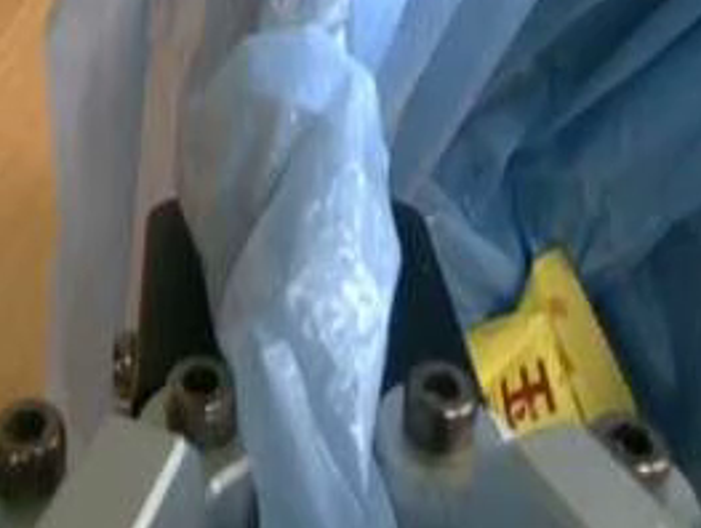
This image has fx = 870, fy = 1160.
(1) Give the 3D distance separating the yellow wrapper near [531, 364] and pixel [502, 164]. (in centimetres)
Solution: They're about 4.8 cm apart.
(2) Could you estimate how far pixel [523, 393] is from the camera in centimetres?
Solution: 28.8 cm.
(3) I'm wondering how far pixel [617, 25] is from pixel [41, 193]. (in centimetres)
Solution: Roughly 40.6 cm in a straight line.
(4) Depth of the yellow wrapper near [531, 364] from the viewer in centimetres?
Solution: I'd say 29.2 cm.
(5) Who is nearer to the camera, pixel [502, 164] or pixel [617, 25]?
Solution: That would be pixel [617, 25].
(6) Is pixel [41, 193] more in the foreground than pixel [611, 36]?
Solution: Nope.
